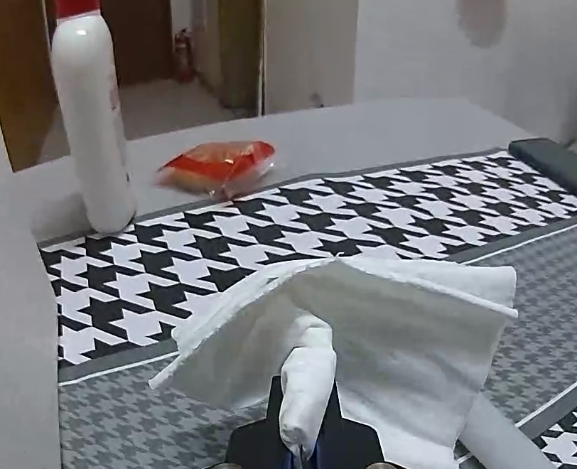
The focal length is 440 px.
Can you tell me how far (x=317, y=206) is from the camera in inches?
12.05

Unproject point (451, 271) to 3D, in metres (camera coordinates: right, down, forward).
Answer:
(0.048, 0.010, 0.122)

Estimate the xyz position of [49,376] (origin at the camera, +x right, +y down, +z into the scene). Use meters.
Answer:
(-0.107, 0.061, 0.167)

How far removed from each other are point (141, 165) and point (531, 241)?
1.042 ft

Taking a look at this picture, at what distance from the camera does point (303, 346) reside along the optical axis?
0.109 m

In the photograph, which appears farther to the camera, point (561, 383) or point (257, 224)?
point (257, 224)

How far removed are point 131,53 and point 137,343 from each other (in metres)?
3.651

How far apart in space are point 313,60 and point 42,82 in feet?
7.131

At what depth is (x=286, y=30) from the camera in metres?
1.656

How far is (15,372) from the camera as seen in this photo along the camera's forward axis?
0.129 meters

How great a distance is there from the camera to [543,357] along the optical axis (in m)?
0.190

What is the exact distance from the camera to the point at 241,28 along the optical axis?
2446 millimetres

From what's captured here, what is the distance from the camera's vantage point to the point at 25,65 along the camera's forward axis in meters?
2.122

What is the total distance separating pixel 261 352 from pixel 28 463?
0.294ft

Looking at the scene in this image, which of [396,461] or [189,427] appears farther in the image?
[189,427]

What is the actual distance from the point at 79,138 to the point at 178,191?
0.097m

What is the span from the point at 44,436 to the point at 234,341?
0.094m

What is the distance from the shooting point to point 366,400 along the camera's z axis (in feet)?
0.393

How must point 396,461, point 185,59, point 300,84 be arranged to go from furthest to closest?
point 185,59, point 300,84, point 396,461

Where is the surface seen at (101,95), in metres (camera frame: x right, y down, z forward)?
(-0.111, -0.084, 0.235)

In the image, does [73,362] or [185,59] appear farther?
[185,59]

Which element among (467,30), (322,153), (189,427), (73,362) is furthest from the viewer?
(467,30)

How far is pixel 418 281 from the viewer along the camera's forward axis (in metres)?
0.114
